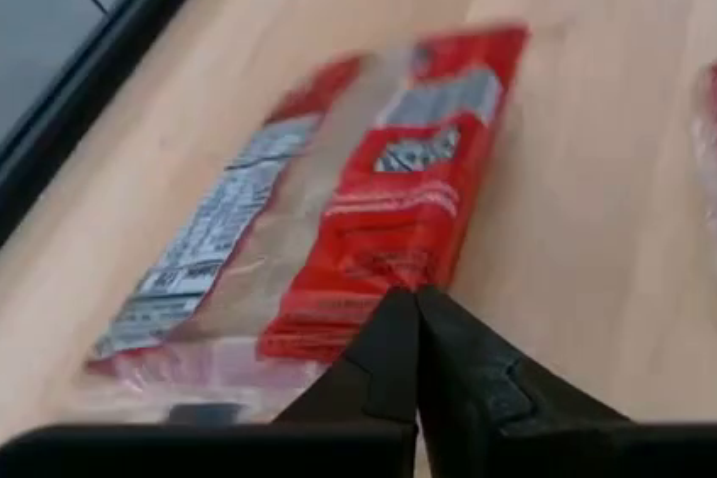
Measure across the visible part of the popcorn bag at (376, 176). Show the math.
Actual span ≈ 16.9 cm
Edges: (185, 411), (500, 25)
Apparent span = √((500 − 185)² + (411 − 25)²) = 498 px
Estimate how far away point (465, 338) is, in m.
0.081
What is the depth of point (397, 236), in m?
0.154
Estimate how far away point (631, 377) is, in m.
0.168
